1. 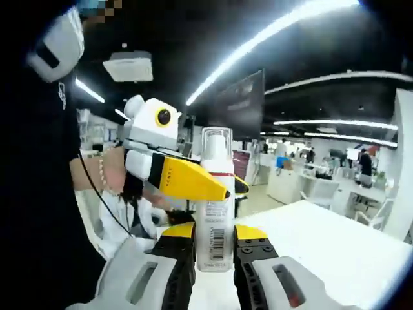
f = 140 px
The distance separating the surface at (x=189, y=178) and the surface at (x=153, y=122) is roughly 11cm.
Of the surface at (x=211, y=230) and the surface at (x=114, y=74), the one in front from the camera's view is the surface at (x=211, y=230).
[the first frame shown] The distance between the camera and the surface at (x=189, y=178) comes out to 9cm.
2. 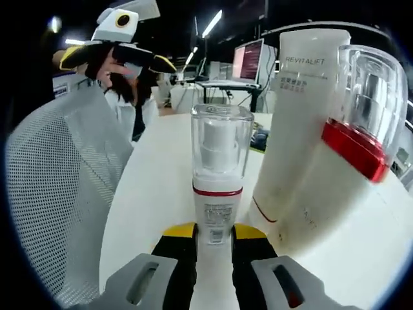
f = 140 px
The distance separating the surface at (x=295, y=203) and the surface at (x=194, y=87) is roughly 186cm.
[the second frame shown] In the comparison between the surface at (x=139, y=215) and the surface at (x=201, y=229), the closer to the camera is the surface at (x=201, y=229).
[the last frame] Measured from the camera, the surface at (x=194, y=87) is 160cm away.
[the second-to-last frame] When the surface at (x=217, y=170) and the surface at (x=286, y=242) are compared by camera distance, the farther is the surface at (x=286, y=242).
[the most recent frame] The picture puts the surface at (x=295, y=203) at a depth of 7cm.
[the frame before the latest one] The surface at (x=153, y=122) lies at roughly 16cm from the camera.
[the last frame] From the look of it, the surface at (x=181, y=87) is 161cm from the camera.
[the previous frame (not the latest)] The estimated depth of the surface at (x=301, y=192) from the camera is 169cm.
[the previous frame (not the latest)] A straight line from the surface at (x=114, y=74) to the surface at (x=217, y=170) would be 318cm long.
